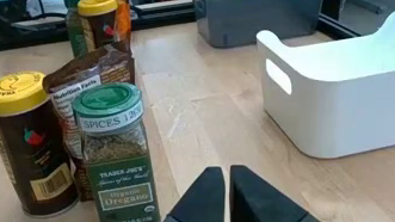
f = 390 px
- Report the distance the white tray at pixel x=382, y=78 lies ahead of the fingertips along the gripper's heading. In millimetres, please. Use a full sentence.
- The along-axis distance from the fingertips to the white tray at pixel x=382, y=78 works out to 197 millimetres.
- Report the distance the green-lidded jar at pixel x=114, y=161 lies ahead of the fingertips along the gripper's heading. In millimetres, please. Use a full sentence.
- The along-axis distance from the fingertips to the green-lidded jar at pixel x=114, y=161 works out to 121 millimetres.
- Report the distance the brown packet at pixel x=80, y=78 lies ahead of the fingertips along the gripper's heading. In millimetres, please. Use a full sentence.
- The along-axis distance from the fingertips to the brown packet at pixel x=80, y=78 works out to 168 millimetres.
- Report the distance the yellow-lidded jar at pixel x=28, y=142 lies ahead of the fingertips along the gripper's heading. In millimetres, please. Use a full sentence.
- The along-axis distance from the fingertips to the yellow-lidded jar at pixel x=28, y=142 works out to 153 millimetres.
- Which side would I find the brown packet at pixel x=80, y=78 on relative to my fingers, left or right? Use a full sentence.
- Compared with the jaws, the brown packet at pixel x=80, y=78 is off to the left.
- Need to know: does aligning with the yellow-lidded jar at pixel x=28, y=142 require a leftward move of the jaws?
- Yep
